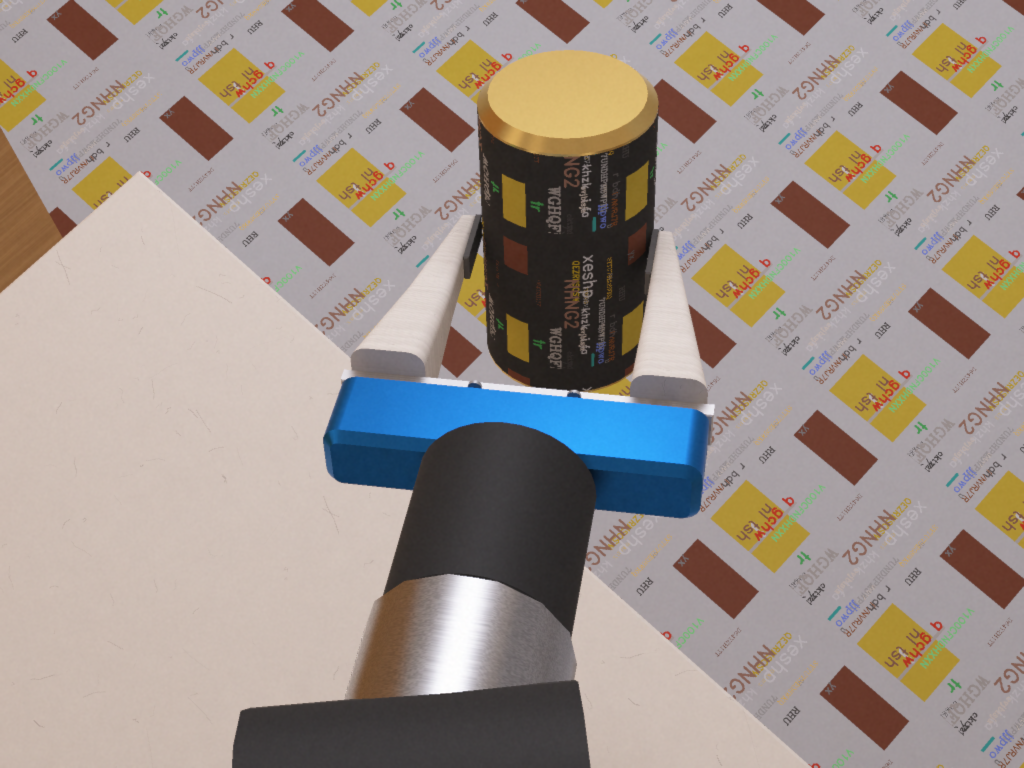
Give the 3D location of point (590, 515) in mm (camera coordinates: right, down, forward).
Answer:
(25, 42, 553)

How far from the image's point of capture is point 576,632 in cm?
89.1

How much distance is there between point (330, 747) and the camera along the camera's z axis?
0.45 metres

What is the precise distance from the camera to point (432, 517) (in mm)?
525

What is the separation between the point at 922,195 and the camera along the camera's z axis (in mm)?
1788

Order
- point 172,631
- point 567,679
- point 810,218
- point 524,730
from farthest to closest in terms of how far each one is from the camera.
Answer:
1. point 810,218
2. point 172,631
3. point 567,679
4. point 524,730

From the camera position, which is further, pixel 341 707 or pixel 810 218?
pixel 810 218

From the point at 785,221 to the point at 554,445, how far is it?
1.27m

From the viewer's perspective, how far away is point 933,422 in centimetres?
169.6

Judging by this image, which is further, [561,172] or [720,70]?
[720,70]

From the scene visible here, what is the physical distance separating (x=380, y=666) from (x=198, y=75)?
4.779ft

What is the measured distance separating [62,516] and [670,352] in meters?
0.44

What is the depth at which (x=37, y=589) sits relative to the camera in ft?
2.96

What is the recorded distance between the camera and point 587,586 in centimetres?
90.0

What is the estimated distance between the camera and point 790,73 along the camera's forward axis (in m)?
1.84

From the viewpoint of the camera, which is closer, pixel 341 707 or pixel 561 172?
pixel 341 707

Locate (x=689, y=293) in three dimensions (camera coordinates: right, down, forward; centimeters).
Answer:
(17.9, -9.1, 174.9)

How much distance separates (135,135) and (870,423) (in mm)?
812

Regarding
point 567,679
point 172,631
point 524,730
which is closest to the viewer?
point 524,730

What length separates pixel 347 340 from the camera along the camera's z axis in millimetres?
1734

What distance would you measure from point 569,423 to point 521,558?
0.07 meters

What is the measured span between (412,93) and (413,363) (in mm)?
1280

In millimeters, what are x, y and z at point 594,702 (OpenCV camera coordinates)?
(42, 161, 877)
